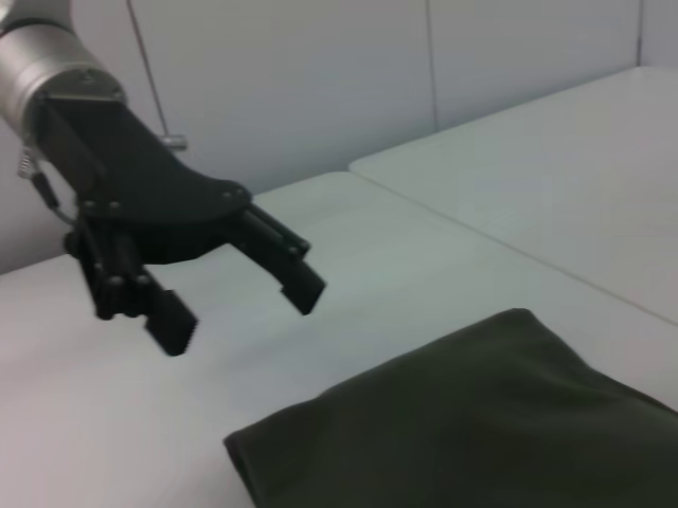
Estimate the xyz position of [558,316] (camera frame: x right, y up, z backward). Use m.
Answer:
(0.163, -0.046, -0.491)

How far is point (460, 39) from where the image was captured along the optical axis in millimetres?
941

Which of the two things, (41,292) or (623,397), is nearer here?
(623,397)

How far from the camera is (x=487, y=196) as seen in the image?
715mm

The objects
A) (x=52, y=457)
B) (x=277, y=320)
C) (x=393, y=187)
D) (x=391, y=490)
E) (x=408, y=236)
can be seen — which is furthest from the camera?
(x=393, y=187)

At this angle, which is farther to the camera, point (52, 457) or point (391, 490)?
point (52, 457)

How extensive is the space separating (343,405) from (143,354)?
194 mm

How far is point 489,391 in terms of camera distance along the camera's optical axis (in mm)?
428

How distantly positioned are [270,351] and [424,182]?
0.359 m

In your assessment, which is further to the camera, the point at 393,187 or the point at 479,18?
the point at 479,18

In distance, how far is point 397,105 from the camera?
3.102 ft

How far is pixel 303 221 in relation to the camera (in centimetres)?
73.3

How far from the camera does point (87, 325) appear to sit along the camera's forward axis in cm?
58.9

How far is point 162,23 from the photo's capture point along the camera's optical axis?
0.764 meters

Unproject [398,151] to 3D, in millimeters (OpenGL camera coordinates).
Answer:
(75, 147, -900)

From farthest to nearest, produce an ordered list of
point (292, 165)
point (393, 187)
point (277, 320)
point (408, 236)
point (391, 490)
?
point (292, 165) → point (393, 187) → point (408, 236) → point (277, 320) → point (391, 490)

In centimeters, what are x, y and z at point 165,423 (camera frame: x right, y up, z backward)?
(-12.4, -11.6, -44.7)

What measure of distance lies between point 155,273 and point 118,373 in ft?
0.559

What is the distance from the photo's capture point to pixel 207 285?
627 mm

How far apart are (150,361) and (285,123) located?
0.454 metres

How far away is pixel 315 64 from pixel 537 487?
0.656 m

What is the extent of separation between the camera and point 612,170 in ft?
2.374

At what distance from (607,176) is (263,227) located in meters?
0.490
